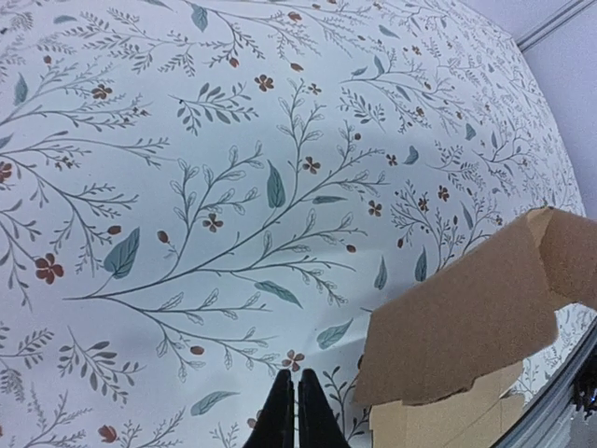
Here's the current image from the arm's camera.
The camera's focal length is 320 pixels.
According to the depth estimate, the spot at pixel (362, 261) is 234 millimetres from the camera.
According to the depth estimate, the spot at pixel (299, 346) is 198 millimetres from the camera.
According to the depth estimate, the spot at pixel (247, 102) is 231 millimetres from the camera.
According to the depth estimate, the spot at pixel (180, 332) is 172 millimetres from the camera.
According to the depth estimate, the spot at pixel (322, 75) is 269 millimetres from the camera.
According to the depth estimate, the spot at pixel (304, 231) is 221 millimetres from the camera.
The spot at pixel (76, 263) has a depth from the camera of 157 millimetres.
